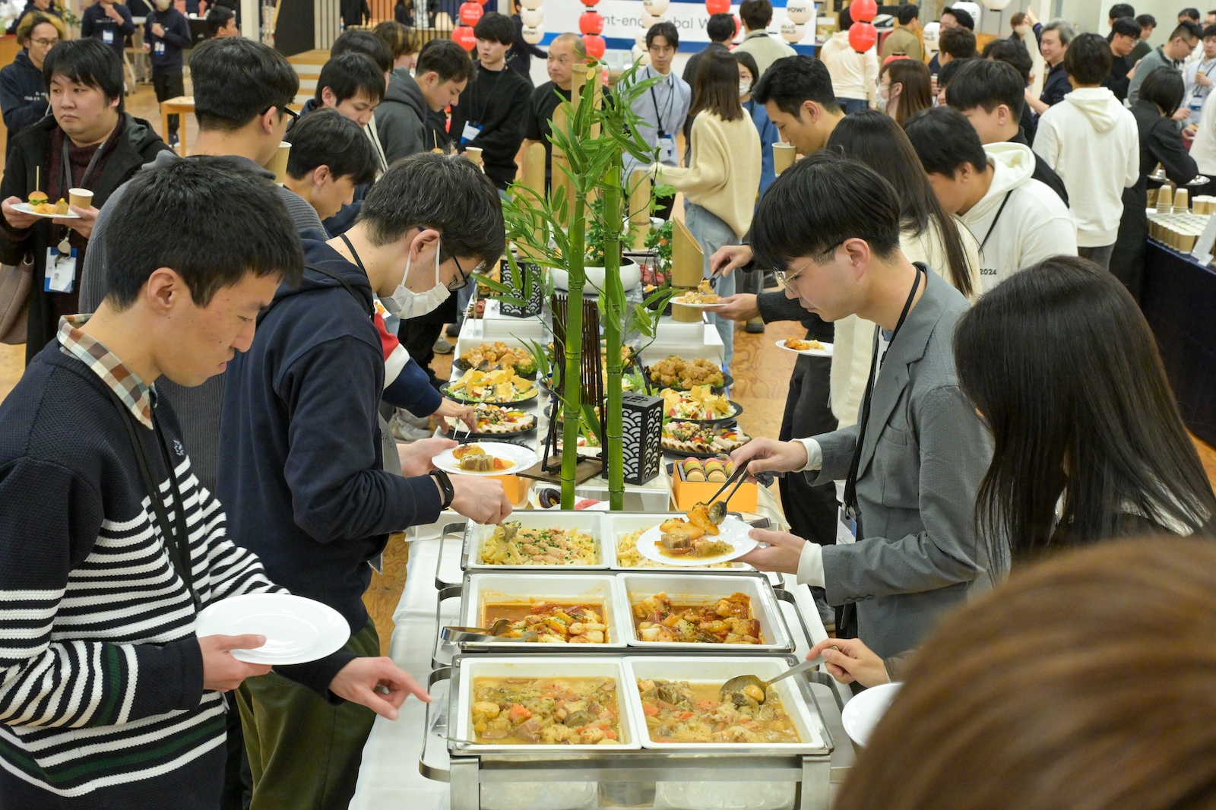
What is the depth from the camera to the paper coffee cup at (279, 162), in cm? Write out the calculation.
Edge pixels: (283, 141), (275, 182)
Physical size across the view ≈ 13.1 cm
Apparent size = sqrt((283 - 275)^2 + (182 - 141)^2) = 42 px
Focal length ≈ 1100 px
Distance from the camera = focal length * physical size / apparent size = 1100 * 13.1 / 42 = 343.1 cm
